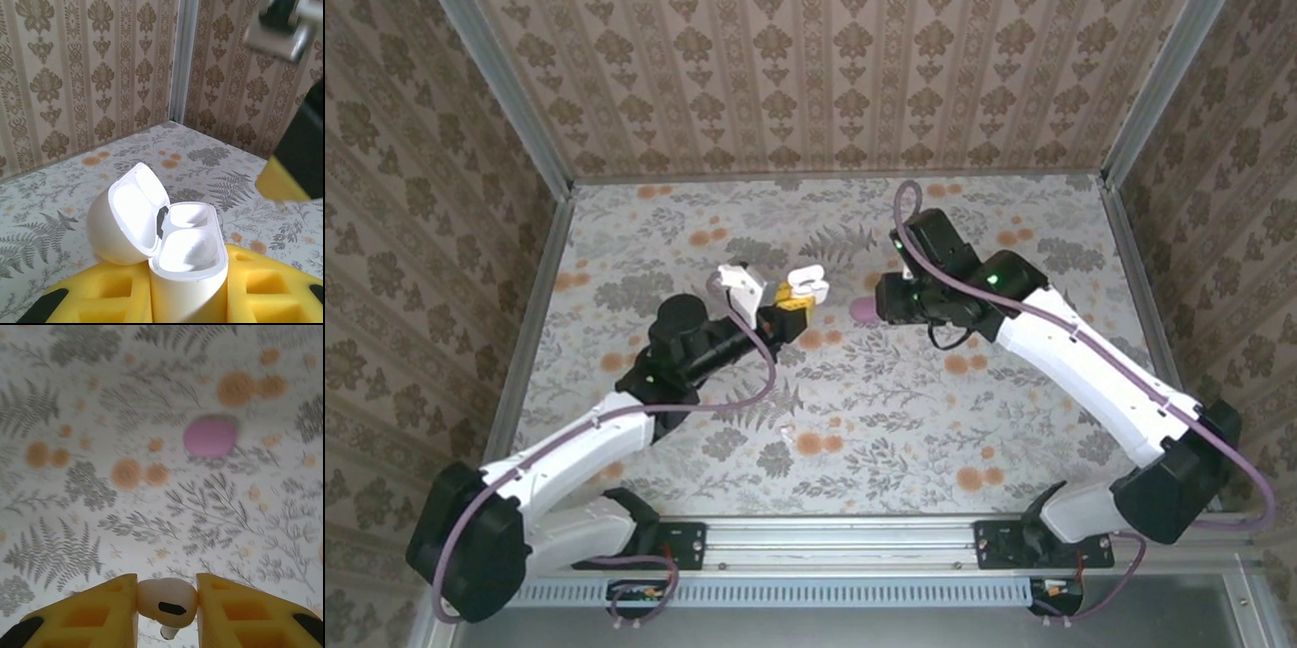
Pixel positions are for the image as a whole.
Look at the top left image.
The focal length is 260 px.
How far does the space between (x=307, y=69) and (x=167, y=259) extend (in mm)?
685

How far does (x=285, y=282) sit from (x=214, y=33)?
31.03 inches

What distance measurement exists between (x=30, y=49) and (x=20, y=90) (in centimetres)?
7.8

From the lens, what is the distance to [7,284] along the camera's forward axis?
0.352 m

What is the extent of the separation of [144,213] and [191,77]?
2.683 feet

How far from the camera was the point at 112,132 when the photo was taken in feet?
2.463

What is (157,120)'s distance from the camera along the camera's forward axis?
2.891ft

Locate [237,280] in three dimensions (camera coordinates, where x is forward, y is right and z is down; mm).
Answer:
(64, 19, 30)

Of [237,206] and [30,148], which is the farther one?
[30,148]

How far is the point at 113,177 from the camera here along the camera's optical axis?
571mm

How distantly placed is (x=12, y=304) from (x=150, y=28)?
2.169 ft

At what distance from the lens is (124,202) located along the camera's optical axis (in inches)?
2.77

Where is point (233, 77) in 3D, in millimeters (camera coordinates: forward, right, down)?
(741, 207, -242)

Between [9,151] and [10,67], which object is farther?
[9,151]

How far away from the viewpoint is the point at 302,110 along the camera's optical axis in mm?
138

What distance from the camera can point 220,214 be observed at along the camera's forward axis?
0.493 metres

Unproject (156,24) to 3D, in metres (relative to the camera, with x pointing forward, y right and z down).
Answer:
(0.709, -0.013, -0.370)

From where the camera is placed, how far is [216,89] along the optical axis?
0.792m

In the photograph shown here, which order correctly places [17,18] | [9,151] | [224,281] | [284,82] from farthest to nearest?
[284,82] → [9,151] → [17,18] → [224,281]

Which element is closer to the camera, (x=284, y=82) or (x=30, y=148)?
(x=30, y=148)

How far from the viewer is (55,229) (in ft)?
1.428

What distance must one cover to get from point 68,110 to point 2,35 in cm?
18.9

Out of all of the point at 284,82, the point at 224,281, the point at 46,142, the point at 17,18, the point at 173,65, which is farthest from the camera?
the point at 173,65
